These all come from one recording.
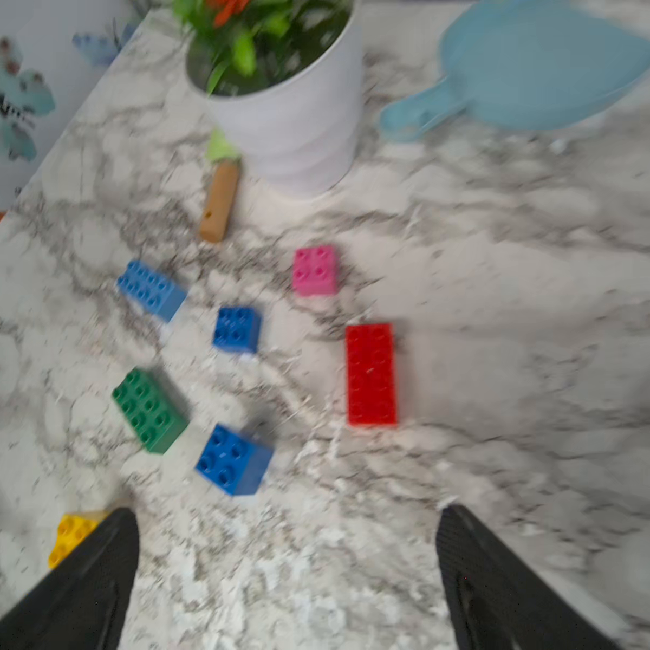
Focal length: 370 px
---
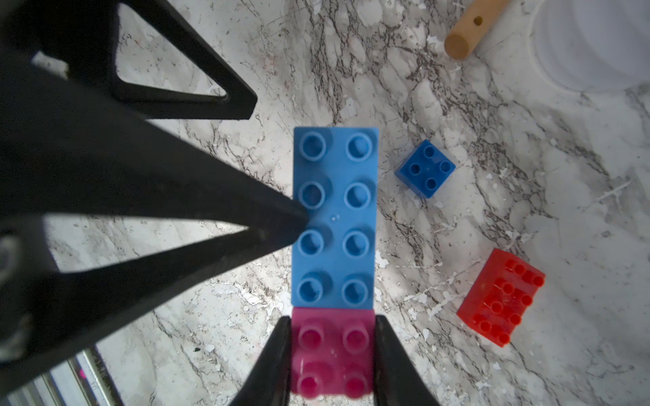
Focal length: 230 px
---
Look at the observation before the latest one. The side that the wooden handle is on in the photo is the left.
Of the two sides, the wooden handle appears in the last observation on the right.
